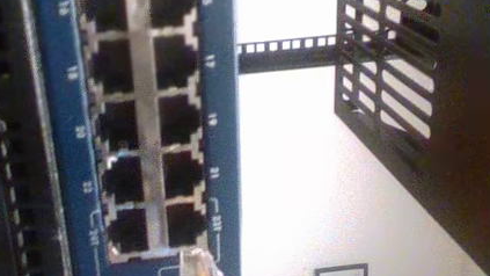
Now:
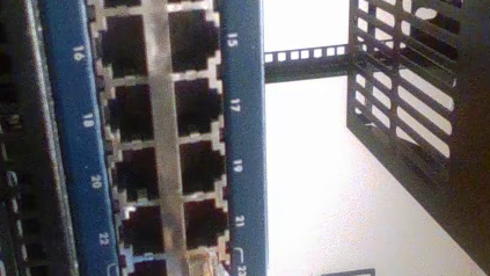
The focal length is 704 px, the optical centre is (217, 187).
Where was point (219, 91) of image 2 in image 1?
[195, 47]
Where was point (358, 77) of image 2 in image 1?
[346, 63]
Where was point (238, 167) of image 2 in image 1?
[212, 120]
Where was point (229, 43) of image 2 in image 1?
[204, 1]
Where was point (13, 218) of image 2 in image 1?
[2, 162]
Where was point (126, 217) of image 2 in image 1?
[109, 167]
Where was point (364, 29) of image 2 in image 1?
[351, 16]
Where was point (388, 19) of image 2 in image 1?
[374, 5]
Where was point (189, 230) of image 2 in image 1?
[167, 181]
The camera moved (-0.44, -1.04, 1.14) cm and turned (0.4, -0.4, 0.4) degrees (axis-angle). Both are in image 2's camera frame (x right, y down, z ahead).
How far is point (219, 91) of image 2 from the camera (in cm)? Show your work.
In image 1: (195, 47)
Lens distortion: small
Corrected for the turn = (195, 47) rotated by (-0.4, 0.4, -0.4) degrees = (199, 52)
Parallax in y = 52 - 91 = -39 px
Pixels from centre = 52 - 187 = -135 px
Depth = (focal length · move down - pixels from centre · move ahead) / parallax = (704 · (-1.04) - (-135) · 1.14) / (-39) = (-732.16 - (-153.9)) / (-39) = -578.26 / (-39) = 14.8 cm
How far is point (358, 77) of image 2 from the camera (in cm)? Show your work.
In image 1: (346, 63)
Lens distortion: small
Corrected for the turn = (346, 63) rotated by (-0.4, 0.4, -0.4) degrees = (350, 67)
Parallax in y = 67 - 77 = -10 px
Pixels from centre = 67 - 187 = -120 px
Depth = (focal length · move down - pixels from centre · move ahead) / parallax = (704 · (-1.04) - (-120) · 1.14) / (-10) = (-732.16 - (-136.8)) / (-10) = -595.36 / (-10) = 59.5 cm
